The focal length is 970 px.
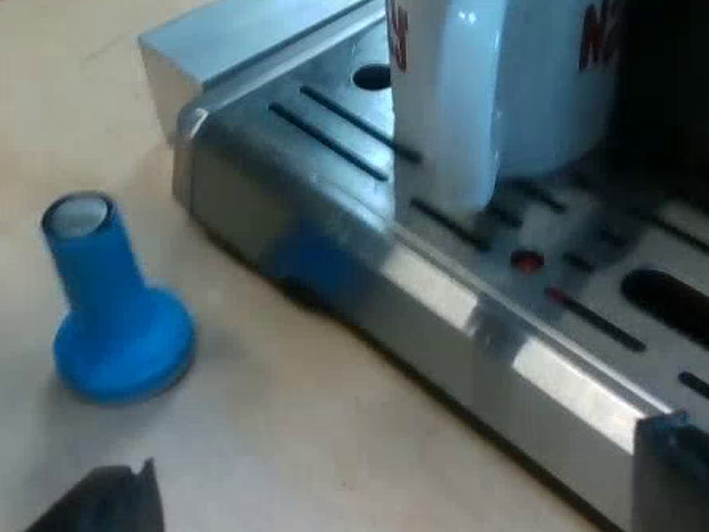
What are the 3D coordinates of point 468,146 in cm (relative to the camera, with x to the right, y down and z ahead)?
(3.2, -3.4, 27.4)

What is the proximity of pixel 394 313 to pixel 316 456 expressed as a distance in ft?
0.184

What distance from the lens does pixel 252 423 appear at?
341mm

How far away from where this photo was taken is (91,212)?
32.1cm

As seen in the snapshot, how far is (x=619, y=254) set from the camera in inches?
12.07

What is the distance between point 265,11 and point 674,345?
249 millimetres

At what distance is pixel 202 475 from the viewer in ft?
1.073

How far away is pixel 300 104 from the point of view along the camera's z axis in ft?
1.236

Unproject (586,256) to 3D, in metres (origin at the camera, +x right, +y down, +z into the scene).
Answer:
(0.074, -0.003, 0.307)

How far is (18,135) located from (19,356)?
0.145 meters

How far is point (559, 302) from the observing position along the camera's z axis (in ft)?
0.965

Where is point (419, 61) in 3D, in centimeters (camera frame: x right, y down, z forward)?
(2.1, -6.6, 31.6)

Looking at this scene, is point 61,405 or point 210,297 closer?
point 61,405

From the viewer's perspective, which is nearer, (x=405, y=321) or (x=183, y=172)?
(x=405, y=321)

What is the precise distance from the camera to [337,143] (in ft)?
1.174

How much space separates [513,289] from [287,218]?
0.091 meters

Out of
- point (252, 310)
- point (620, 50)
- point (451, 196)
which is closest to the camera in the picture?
point (451, 196)

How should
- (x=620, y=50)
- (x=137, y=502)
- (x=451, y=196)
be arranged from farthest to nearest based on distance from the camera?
(x=620, y=50) → (x=451, y=196) → (x=137, y=502)

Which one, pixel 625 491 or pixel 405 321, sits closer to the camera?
pixel 625 491

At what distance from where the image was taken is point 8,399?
14.08 inches

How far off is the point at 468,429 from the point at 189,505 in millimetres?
97

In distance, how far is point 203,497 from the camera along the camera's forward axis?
321 mm

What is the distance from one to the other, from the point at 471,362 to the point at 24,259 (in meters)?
0.210
